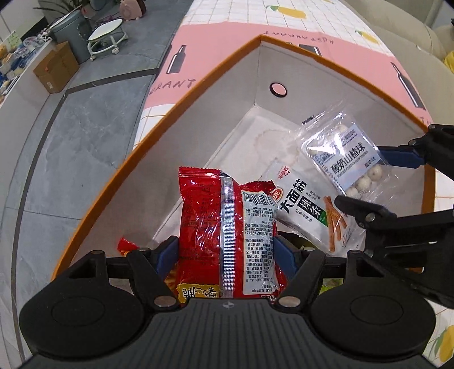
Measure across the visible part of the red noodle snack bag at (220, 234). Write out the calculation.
Actual span ≈ 6.8 cm
Edges: (180, 234), (275, 234)
Span in pixels = 275 - 180 = 95 px
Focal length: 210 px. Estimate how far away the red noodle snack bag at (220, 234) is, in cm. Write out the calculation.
Distance = focal length · actual span / span in pixels = 210 · 6.8 / 95 = 15.0 cm
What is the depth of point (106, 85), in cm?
91.8
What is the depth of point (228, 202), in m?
0.152
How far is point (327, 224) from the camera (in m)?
0.210
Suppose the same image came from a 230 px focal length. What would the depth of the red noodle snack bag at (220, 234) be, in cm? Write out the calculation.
Distance = focal length · actual span / span in pixels = 230 · 6.8 / 95 = 16.5 cm
